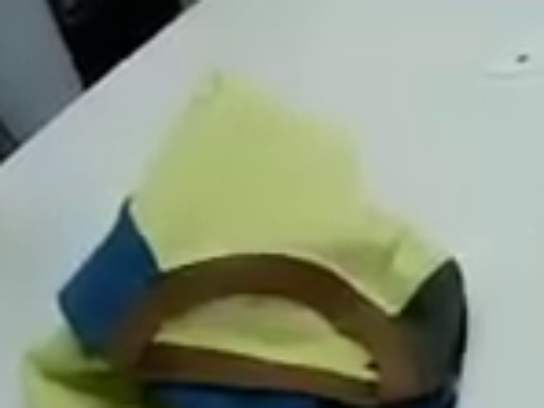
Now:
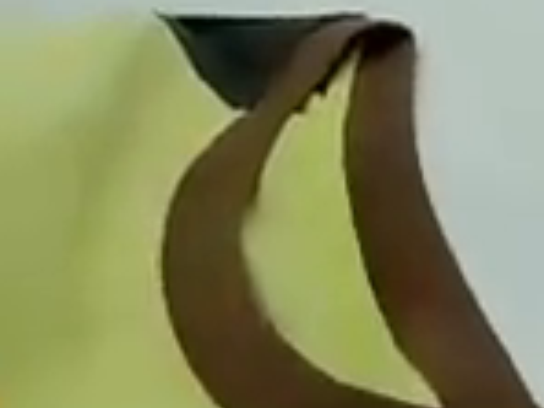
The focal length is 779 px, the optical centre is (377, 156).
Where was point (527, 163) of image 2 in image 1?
out of view
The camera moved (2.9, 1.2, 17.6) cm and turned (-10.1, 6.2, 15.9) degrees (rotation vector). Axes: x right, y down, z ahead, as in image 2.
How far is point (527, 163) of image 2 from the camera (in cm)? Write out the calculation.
In image 1: out of view, so can't triangulate
Depth by eye ≈ 17.6 cm
